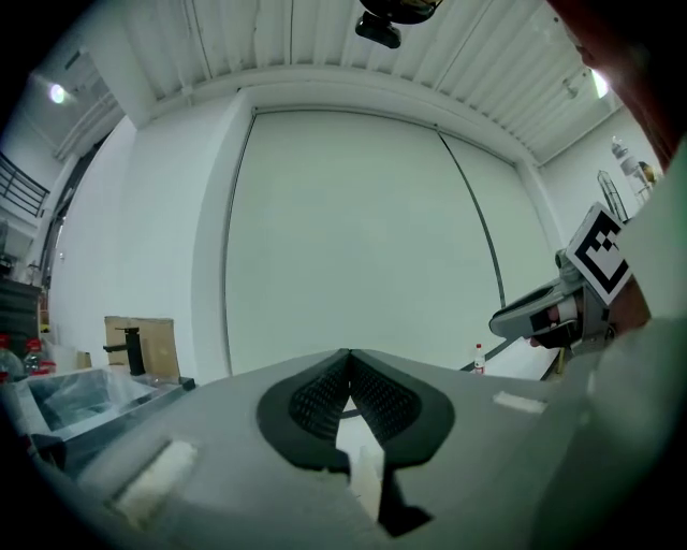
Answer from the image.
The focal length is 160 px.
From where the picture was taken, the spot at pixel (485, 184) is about 1184 millimeters away.
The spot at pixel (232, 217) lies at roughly 715 millimeters from the camera.
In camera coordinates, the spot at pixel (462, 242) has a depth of 943 millimeters.
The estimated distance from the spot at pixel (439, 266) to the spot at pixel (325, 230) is 674 millimeters.
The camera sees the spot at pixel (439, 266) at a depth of 866 millimeters.
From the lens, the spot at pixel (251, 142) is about 828 millimeters away.
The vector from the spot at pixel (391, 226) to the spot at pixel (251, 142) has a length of 1086 millimeters.
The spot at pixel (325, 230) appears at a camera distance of 786 millimeters.
